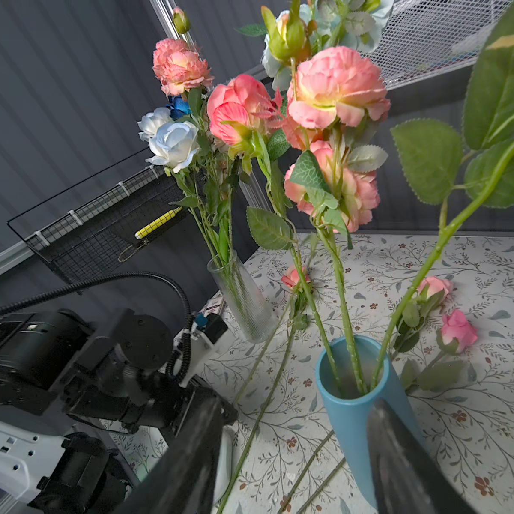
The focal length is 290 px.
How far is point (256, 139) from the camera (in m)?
0.294
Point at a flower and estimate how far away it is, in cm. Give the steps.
Pixel: (174, 145)
Endpoints: (154, 136), (195, 153)
Apparent size = √((195 - 154)² + (153 - 136)²) = 44 px
True size ≈ 6.2 cm
Distance = focal length · true size / apparent size = 290 · 6.2 / 44 = 40.9 cm
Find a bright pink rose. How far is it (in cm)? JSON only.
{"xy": [340, 86], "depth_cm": 18.5}
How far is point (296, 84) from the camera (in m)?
0.202
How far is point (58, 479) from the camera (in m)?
0.400
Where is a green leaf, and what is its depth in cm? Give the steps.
Pixel: (428, 141)
Endpoints: (421, 119), (445, 197)
Apparent size = √((445 - 421)² + (197 - 119)²) = 82 px
True size ≈ 4.1 cm
Distance = focal length · true size / apparent size = 290 · 4.1 / 82 = 14.5 cm
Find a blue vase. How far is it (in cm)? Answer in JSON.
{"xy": [349, 413], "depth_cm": 24.8}
